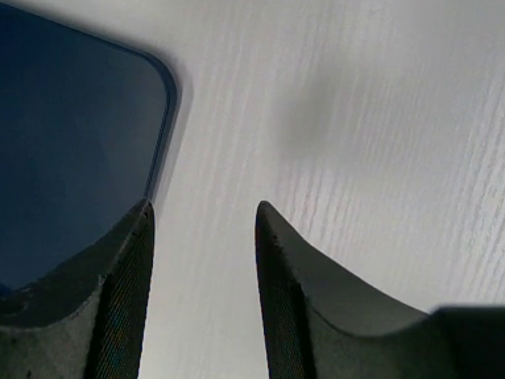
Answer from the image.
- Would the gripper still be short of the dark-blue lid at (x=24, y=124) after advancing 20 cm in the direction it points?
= No.
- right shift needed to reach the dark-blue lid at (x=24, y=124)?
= No.
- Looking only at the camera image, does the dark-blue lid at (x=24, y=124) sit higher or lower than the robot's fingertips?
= Higher.
